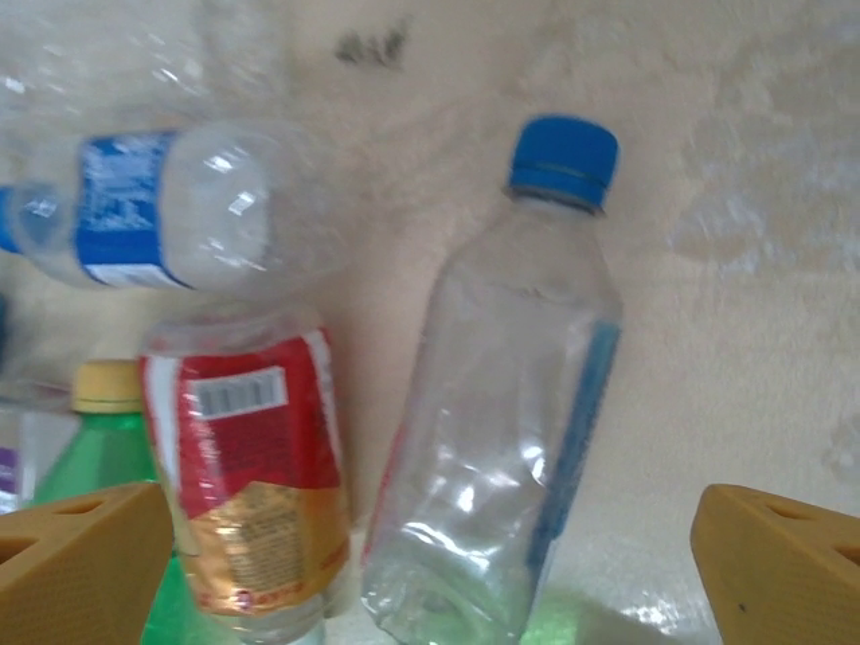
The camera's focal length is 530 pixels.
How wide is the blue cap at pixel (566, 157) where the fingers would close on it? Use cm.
3 cm
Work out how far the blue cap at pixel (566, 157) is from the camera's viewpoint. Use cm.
15 cm
